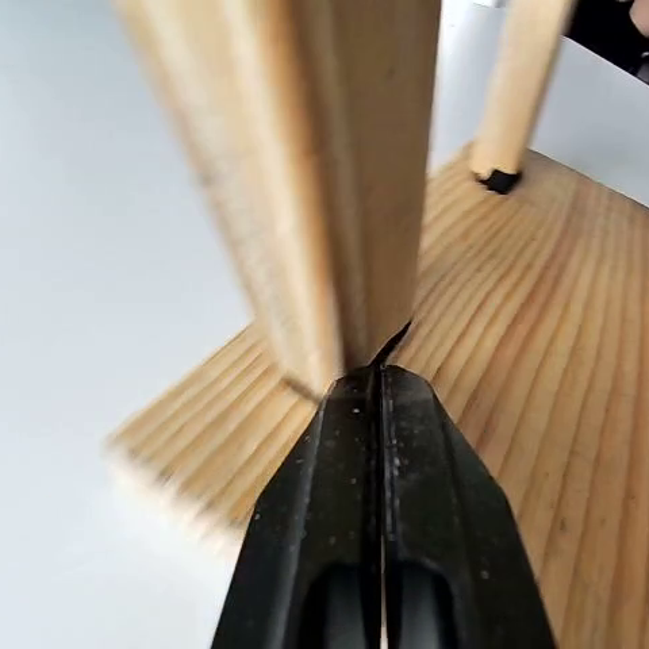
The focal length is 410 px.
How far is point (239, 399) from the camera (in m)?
0.097
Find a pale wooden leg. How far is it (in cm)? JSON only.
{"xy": [536, 23], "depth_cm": 13.8}
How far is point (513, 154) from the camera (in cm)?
16.9
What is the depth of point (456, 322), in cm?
12.2
